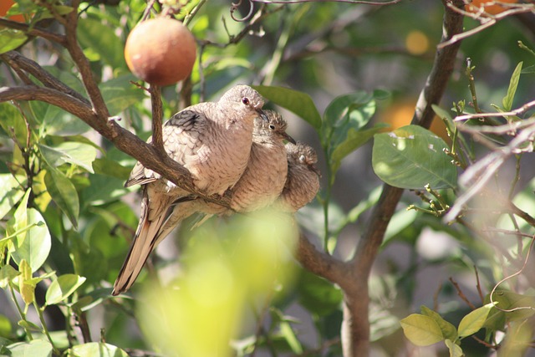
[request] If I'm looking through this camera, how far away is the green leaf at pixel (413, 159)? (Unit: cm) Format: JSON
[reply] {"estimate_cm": 95.3}
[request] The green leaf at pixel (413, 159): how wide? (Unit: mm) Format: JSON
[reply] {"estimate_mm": 57}
